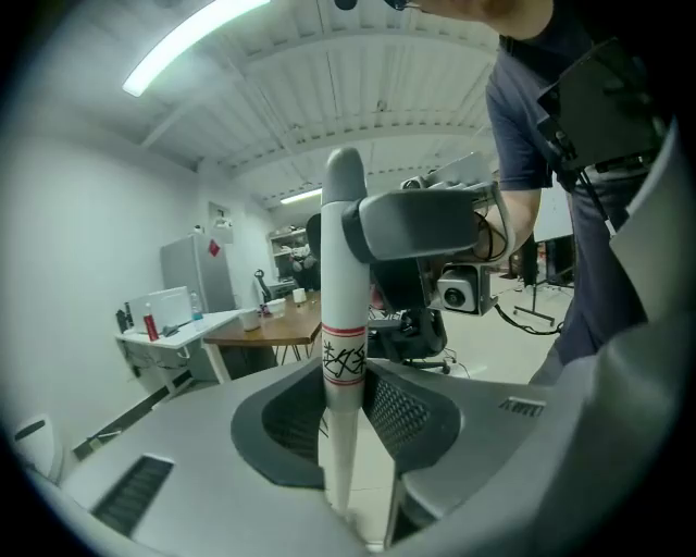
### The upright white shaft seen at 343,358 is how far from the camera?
The upright white shaft seen at 343,358 has a depth from the camera of 8.0 cm.

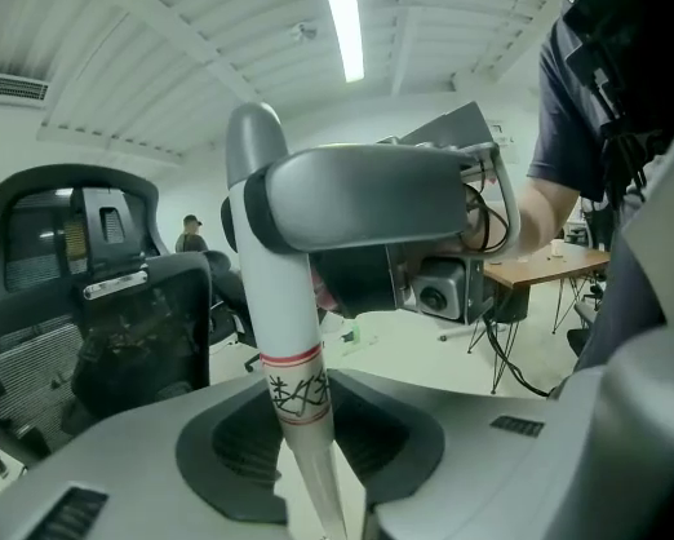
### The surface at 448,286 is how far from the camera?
The surface at 448,286 has a depth from the camera of 11.5 cm.

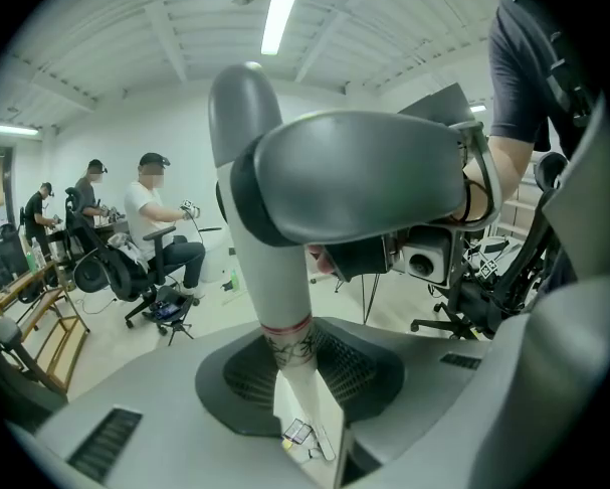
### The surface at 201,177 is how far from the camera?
The surface at 201,177 has a depth from the camera of 165.6 cm.

